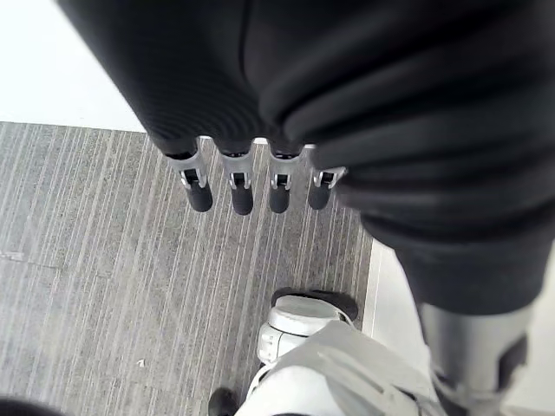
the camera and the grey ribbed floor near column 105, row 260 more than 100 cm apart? No.
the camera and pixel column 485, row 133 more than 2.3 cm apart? Yes.
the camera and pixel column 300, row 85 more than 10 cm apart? No.
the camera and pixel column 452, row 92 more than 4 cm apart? Yes.
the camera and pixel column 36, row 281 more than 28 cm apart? Yes.
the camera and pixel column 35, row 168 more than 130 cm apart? No.
